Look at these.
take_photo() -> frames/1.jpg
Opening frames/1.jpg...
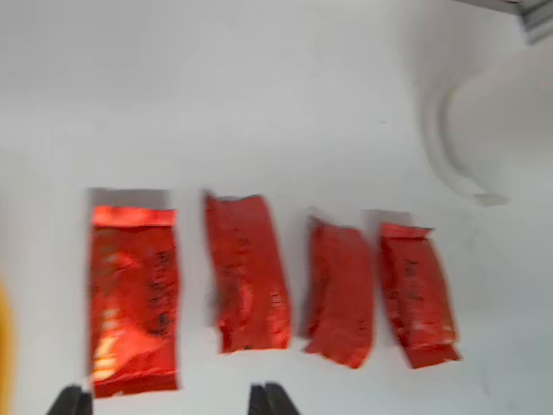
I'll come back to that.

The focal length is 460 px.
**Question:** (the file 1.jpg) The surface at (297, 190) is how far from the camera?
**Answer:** ~38.8 cm

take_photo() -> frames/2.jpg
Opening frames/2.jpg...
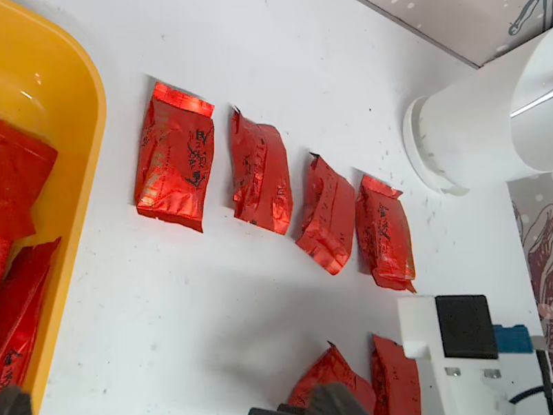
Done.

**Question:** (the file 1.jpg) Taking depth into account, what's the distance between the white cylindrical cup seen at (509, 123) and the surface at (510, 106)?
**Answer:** ~1.3 cm

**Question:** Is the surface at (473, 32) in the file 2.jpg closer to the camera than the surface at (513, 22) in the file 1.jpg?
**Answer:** no

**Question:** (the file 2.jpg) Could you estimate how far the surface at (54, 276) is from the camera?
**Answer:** ~22.5 cm

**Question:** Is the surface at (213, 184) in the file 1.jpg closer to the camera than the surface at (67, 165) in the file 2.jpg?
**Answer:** no

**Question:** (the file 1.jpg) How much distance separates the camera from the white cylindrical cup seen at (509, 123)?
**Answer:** ~42.3 cm

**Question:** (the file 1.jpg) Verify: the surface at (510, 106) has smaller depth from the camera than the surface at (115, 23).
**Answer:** no

